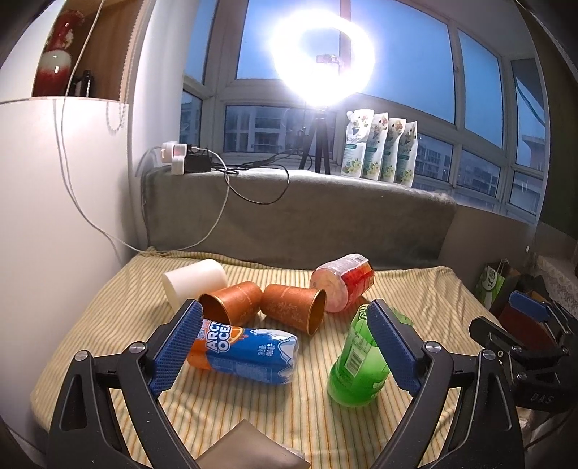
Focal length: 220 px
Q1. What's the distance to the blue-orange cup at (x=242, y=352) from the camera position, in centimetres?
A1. about 21.0 cm

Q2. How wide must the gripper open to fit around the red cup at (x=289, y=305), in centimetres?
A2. about 5.7 cm

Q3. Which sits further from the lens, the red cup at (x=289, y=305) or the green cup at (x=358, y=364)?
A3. the red cup

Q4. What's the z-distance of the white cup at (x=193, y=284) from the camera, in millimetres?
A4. about 308 mm

